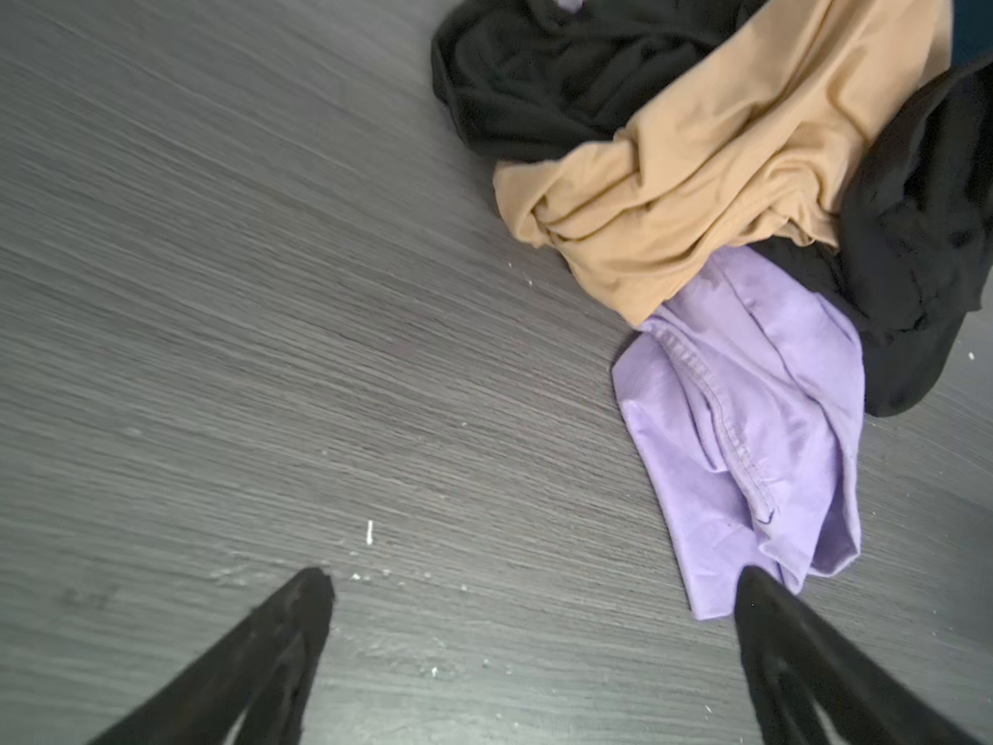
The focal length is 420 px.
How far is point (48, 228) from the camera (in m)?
0.17
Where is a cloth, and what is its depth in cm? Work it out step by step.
Location: (736, 376)
Edges: (644, 461), (863, 383)
Size in pixels = sqrt((863 - 644)**2 + (461 - 383)**2) = 232 px
Real size ~ 13.4 cm
Depth = focal length * real size / size in pixels = 420 * 13.4 / 232 = 24.3 cm
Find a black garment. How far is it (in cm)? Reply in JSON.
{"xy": [546, 76], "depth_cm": 22.2}
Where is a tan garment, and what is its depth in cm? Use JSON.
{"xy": [728, 164], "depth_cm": 19.4}
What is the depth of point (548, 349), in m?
0.24
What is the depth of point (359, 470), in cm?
19.4
